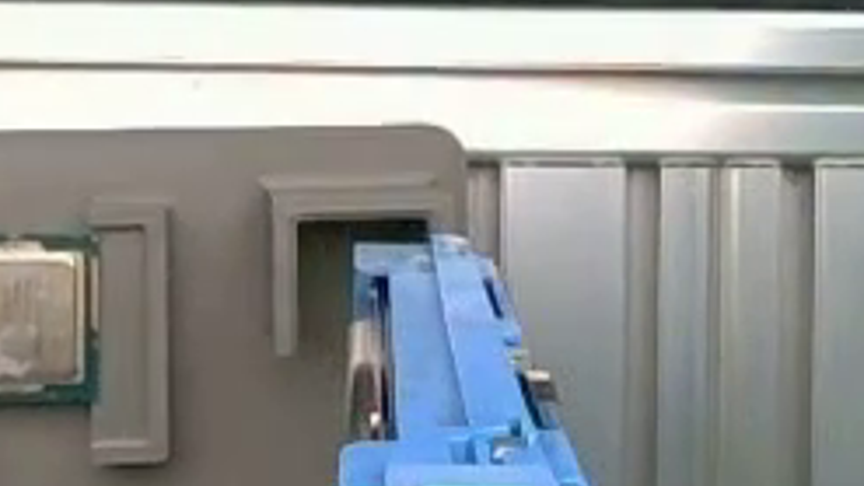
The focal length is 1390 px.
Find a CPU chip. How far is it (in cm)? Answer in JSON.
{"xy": [12, 302], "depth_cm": 30.9}
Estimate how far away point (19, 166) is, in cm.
32.1
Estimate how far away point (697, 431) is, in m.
0.341
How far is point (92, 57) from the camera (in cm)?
33.2
